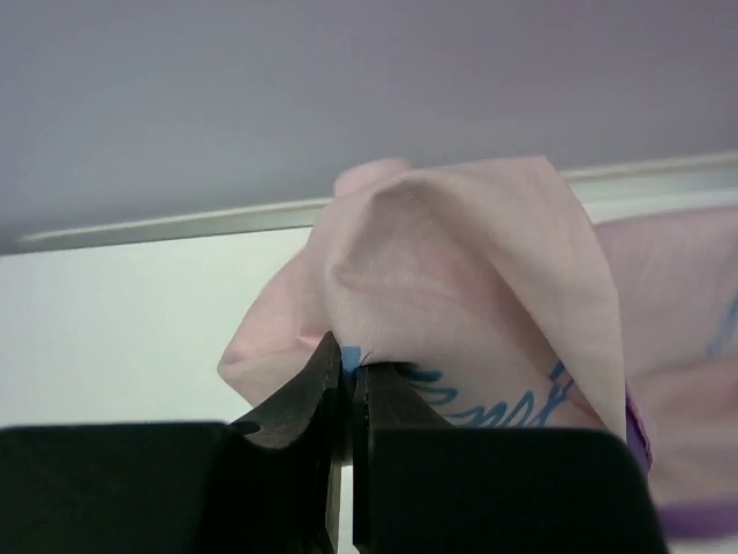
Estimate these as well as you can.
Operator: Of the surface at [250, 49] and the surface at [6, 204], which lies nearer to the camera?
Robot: Looks like the surface at [250, 49].
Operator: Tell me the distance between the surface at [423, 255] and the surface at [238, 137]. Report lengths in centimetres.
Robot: About 34 cm, straight-line.
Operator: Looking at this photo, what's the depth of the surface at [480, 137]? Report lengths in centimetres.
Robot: 38 cm from the camera.
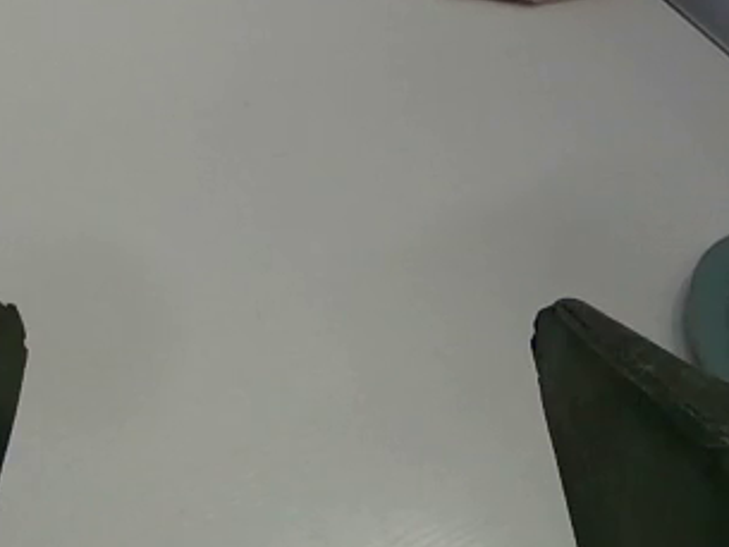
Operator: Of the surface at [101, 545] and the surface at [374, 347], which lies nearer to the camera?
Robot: Looks like the surface at [101, 545].
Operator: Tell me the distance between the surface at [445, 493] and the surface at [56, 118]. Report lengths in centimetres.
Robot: About 31 cm, straight-line.
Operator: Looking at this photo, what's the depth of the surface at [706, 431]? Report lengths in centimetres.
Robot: 9 cm from the camera.
